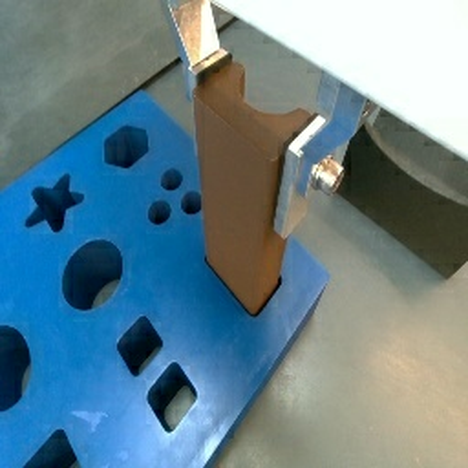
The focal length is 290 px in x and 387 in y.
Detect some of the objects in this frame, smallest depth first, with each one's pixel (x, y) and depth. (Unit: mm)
- blue shape sorting board: [119, 342], 184 mm
- dark brown block: [426, 222], 237 mm

